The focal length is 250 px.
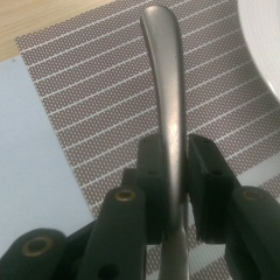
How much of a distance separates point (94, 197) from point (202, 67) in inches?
4.36

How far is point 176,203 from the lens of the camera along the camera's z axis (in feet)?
0.291

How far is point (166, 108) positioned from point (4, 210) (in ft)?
0.368

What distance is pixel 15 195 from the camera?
5.82 inches

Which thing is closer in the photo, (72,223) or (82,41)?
(72,223)

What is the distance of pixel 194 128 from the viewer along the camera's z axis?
0.524 ft

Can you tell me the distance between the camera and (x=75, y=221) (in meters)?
0.144

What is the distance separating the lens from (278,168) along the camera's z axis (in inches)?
5.98

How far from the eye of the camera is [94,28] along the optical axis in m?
0.178

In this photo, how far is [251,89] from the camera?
167 millimetres

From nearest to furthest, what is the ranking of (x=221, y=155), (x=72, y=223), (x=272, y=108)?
(x=221, y=155), (x=72, y=223), (x=272, y=108)

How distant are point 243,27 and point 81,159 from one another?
120mm

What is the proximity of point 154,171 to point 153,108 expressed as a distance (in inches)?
3.62

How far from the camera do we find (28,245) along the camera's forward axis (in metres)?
0.059

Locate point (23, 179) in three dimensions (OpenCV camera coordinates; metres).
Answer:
(-0.068, 0.023, 0.150)

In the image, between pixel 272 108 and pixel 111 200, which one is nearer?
pixel 111 200

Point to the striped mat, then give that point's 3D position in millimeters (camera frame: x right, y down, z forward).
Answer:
(96, 99), at (-28, -26, 165)

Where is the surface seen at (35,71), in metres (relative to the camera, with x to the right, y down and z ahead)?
(-0.068, -0.045, 0.169)
